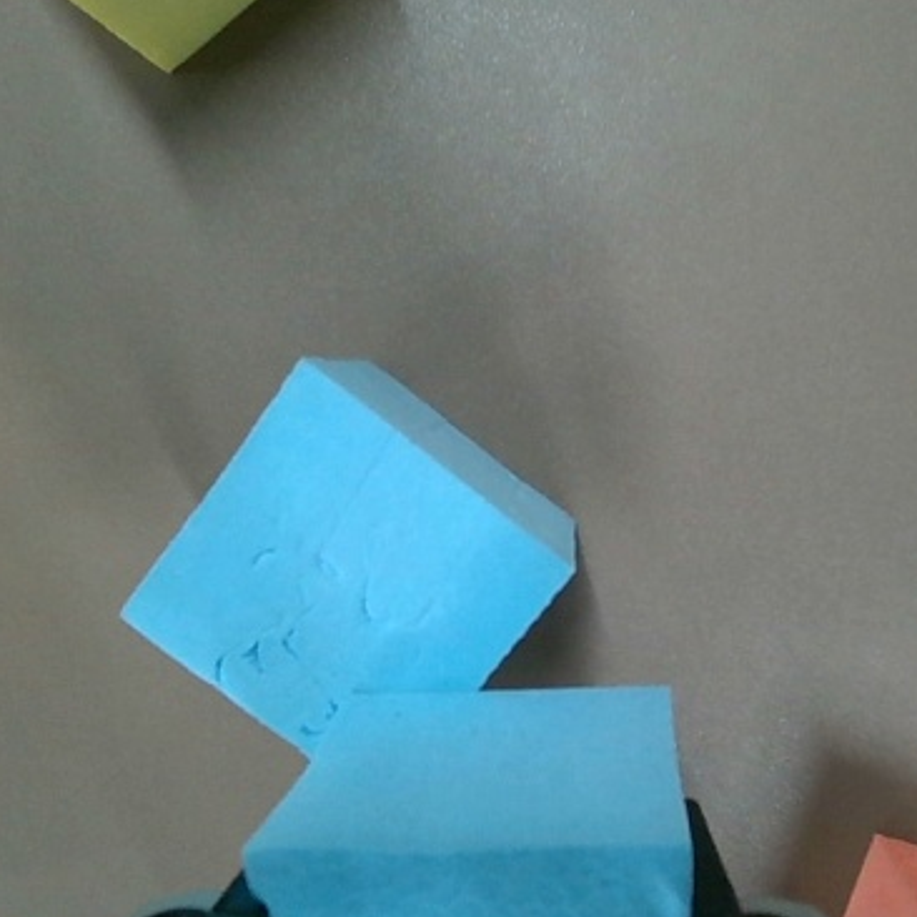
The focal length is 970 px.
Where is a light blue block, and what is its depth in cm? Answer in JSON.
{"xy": [362, 554], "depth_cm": 17.2}
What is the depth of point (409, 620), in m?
0.173
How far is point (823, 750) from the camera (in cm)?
23.7
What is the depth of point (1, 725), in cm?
24.4
